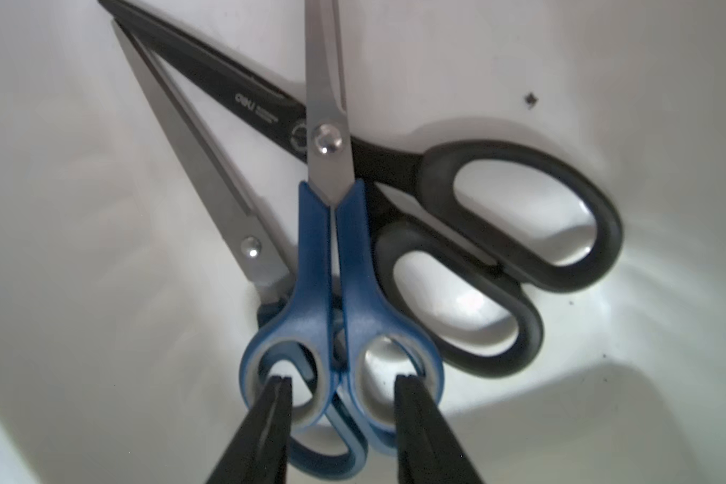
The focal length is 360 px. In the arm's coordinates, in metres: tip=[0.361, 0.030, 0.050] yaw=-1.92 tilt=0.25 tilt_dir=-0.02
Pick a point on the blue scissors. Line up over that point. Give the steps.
Blue scissors: at (327, 203)
Spot straight below the gripper: (340, 364)
Offset right in the image: about -0.006 m
Offset up in the image: about 0.043 m
Image right, in the arm's axes = (cos(yaw), sin(yaw)) = (cos(-1.92), sin(-1.92)) = (-0.342, -0.940)
Image up, in the arm's axes = (-sin(yaw), cos(yaw)) = (0.940, -0.342)
Move = offset right * image right + offset up * image up = -0.006 * (-0.342, -0.940) + 0.043 * (0.940, -0.342) = (0.042, -0.009) m
Target = tip + move = (0.361, 0.030) + (0.042, -0.009) = (0.403, 0.021) m
Length of the move = sqrt(0.042^2 + (-0.009)^2) = 0.043 m
Already lined up (within 0.02 m)? 0.043 >= 0.02, so no
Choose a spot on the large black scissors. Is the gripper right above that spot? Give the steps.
Large black scissors: at (429, 173)
Spot straight below the gripper: (340, 364)
Offset right in the image: about 0.026 m
Offset up in the image: about 0.050 m
Image right, in the arm's axes = (cos(yaw), sin(yaw)) = (cos(-1.92), sin(-1.92)) = (-0.342, -0.940)
Image up, in the arm's axes = (-sin(yaw), cos(yaw)) = (0.940, -0.342)
Move = offset right * image right + offset up * image up = 0.026 * (-0.342, -0.940) + 0.050 * (0.940, -0.342) = (0.038, -0.042) m
Target = tip + move = (0.361, 0.030) + (0.038, -0.042) = (0.399, -0.012) m
Length of the move = sqrt(0.038^2 + (-0.042)^2) = 0.057 m
Lined up (within 0.02 m)? 0.057 >= 0.02, so no
